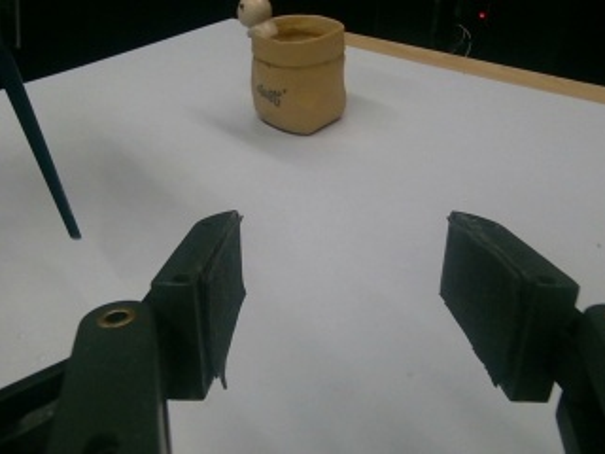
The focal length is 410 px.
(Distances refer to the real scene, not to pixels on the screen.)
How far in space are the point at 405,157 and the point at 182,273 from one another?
0.27m

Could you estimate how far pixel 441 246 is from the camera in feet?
0.77

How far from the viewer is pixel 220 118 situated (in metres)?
0.39

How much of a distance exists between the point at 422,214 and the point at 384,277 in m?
0.06

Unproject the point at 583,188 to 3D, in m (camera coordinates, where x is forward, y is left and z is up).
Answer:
(0.266, -0.185, 0.025)

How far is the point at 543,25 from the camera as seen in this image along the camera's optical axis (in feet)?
4.62

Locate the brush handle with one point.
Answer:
[40, 156]

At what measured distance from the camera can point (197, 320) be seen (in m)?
0.07

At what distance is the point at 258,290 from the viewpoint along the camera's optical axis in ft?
0.73

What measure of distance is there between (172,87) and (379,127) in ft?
0.78

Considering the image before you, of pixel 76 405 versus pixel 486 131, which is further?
pixel 486 131

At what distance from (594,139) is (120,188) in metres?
0.36

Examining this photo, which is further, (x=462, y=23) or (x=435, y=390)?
(x=462, y=23)

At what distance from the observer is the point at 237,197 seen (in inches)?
11.36

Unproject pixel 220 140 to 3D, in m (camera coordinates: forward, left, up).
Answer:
(0.352, 0.070, 0.073)

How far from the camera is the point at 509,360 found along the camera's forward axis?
7.5 cm

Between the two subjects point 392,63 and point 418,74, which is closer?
point 418,74

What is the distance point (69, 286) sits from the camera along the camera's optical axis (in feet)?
0.77
